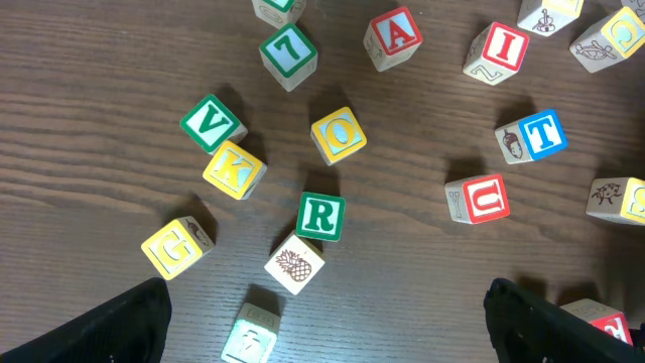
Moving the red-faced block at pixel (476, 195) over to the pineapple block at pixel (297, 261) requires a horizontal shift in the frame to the left.
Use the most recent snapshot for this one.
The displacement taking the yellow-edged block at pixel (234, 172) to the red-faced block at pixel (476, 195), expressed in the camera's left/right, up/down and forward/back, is 16.6 cm to the right, 1.6 cm down and 1.0 cm forward.
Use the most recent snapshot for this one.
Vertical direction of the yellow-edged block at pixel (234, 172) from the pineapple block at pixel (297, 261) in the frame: up
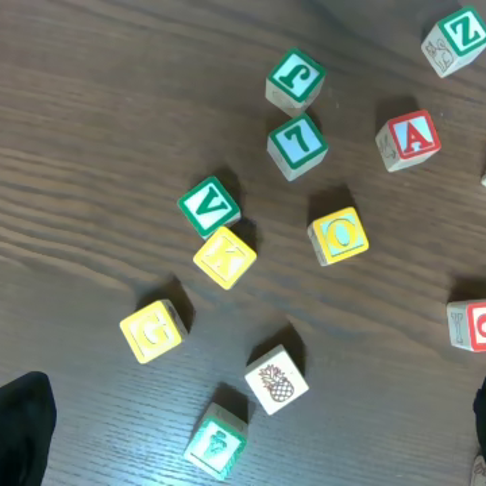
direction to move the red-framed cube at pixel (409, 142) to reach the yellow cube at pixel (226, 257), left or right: left
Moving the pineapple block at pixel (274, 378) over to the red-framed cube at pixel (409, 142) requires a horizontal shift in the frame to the right.
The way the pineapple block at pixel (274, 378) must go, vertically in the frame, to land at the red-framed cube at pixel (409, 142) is up.
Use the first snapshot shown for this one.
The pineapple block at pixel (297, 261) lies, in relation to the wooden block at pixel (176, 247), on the right side of it in the image.
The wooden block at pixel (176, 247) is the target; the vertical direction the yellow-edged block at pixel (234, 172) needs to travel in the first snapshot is down.
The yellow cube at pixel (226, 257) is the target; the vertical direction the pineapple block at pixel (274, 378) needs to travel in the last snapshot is up.
